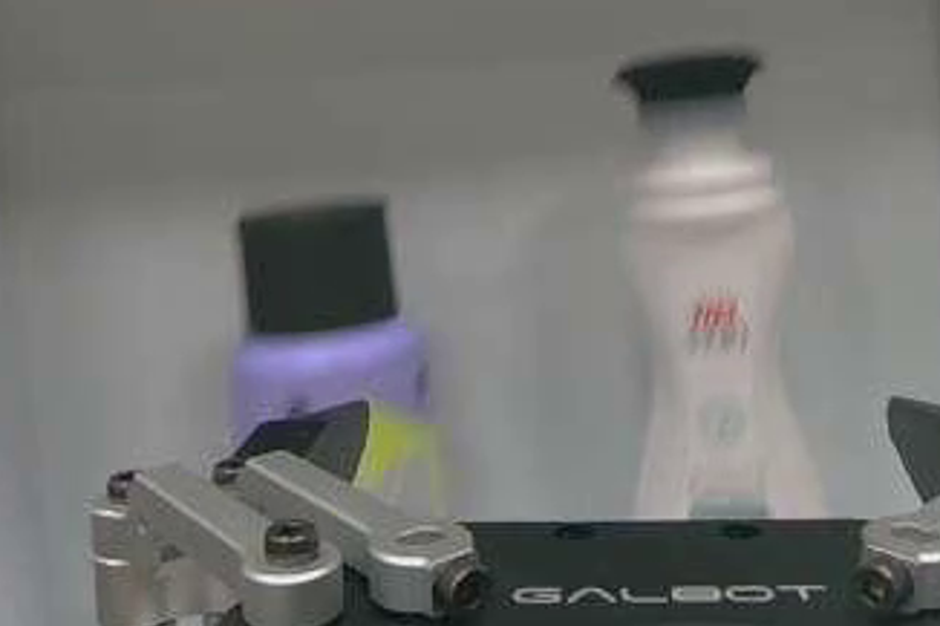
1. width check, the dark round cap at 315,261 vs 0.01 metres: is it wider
Yes
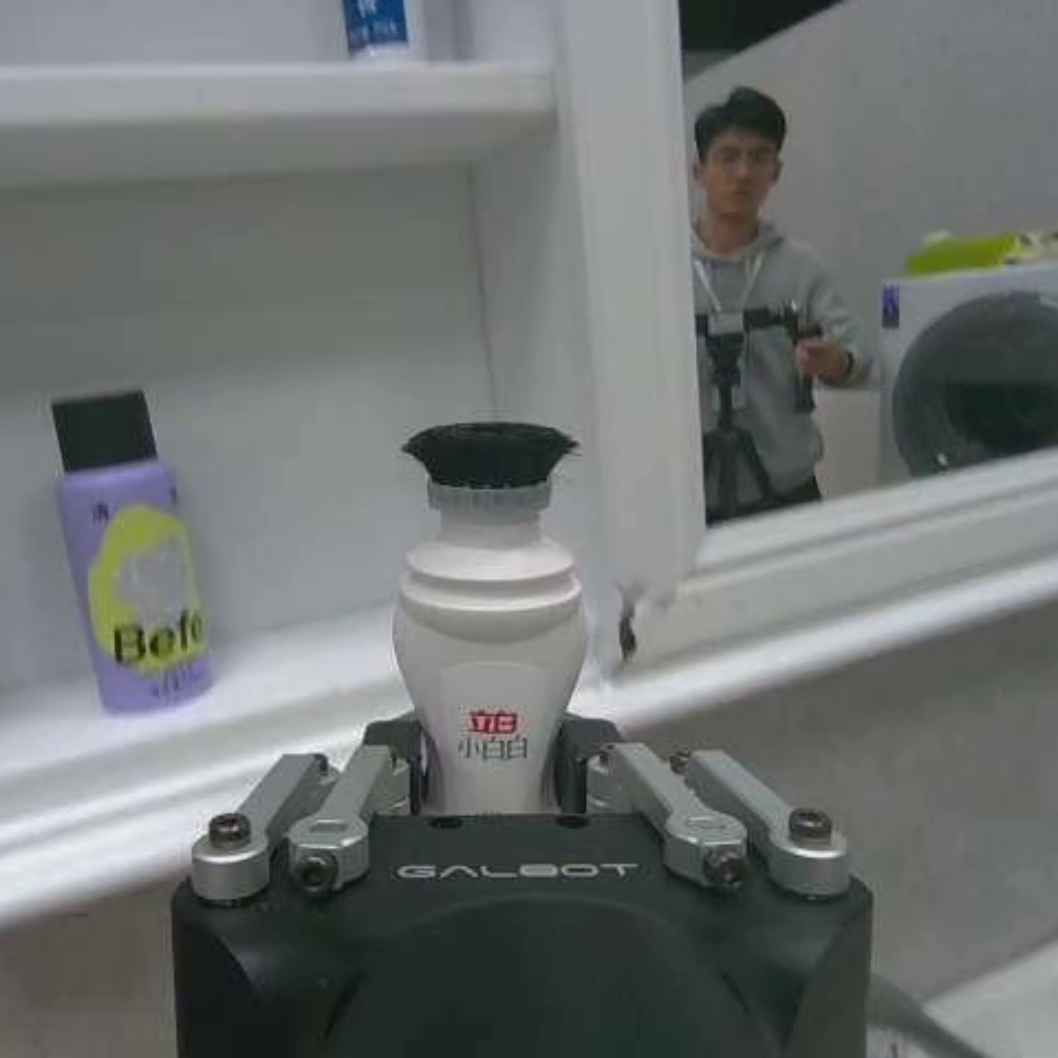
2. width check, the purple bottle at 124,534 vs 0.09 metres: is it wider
No
